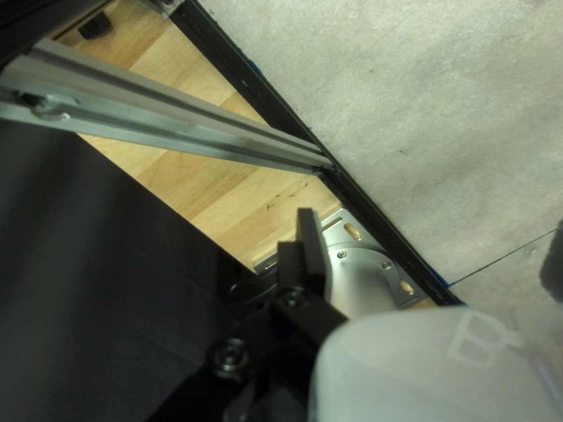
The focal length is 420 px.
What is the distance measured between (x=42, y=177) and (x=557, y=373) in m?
0.46

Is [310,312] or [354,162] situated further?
[354,162]

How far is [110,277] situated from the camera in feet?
1.45

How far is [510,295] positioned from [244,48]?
449 millimetres

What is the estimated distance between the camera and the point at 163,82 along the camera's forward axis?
0.34 metres

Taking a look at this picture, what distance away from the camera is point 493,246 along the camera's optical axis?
49.0 centimetres

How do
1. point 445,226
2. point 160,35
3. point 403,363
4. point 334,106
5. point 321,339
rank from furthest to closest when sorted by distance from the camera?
1. point 445,226
2. point 334,106
3. point 160,35
4. point 321,339
5. point 403,363

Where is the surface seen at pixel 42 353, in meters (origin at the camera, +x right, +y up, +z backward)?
(-0.214, -0.128, -0.363)

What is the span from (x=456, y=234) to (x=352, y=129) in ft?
0.61

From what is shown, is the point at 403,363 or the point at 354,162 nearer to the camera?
the point at 403,363

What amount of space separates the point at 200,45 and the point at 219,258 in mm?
259

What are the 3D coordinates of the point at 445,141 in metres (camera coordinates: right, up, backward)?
(0.153, 0.065, -0.401)

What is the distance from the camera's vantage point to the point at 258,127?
25.3cm

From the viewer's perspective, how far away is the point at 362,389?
69 millimetres

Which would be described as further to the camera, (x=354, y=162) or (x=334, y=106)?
(x=354, y=162)

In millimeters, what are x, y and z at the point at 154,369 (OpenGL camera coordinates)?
(-135, -168, -435)

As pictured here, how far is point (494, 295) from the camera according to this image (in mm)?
542

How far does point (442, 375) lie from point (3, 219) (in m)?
0.42

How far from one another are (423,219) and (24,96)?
0.41 metres

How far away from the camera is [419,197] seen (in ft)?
1.44

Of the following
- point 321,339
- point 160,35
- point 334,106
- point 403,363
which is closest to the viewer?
point 403,363

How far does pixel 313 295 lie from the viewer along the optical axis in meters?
0.11

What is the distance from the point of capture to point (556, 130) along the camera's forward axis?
0.40m
